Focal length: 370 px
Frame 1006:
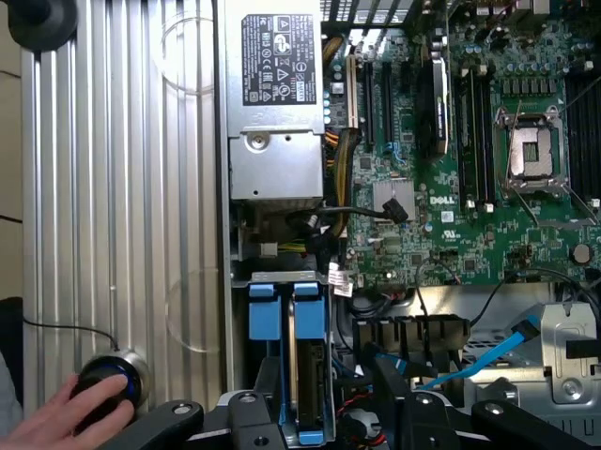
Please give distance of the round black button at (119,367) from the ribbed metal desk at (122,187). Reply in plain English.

They're about 7.8 inches apart.

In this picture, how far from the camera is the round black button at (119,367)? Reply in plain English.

Around 15.2 inches.

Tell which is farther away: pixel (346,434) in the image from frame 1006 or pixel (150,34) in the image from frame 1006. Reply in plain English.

Pixel (150,34) in the image from frame 1006, it's more distant.

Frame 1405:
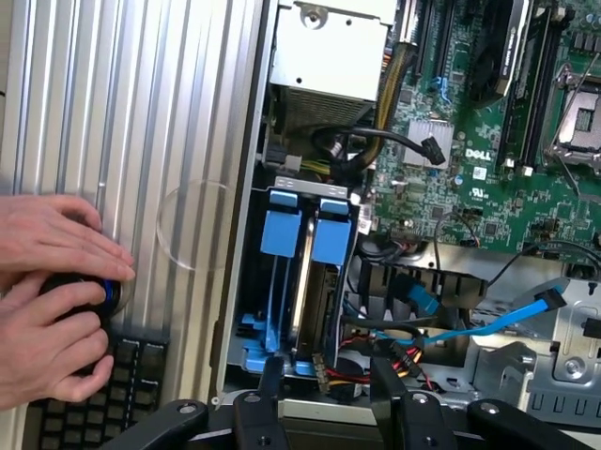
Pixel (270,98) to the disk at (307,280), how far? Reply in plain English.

Around 4.7 inches, point to point.

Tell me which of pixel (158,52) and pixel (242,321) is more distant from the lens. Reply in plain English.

Pixel (158,52).

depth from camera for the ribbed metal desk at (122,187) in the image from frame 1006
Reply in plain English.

The depth is 16.7 inches.

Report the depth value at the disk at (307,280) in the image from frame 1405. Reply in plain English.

9.4 inches from the camera.

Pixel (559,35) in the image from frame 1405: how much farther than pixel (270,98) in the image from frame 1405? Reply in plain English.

Just about 4.9 inches.

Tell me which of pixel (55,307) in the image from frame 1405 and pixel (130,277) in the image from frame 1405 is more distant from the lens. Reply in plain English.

Pixel (130,277) in the image from frame 1405 is deeper.

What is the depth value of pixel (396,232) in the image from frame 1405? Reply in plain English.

Roughly 14.5 inches from the viewpoint.

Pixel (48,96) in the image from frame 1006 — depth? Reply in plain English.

16.7 inches, roughly.

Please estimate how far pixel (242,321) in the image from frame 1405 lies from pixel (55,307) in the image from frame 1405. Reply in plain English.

Roughly 6.5 inches in a straight line.

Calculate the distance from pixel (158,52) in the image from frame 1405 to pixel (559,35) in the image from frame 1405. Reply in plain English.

approx 15.7 inches

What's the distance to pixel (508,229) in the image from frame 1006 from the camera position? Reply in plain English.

That's 15.9 inches.

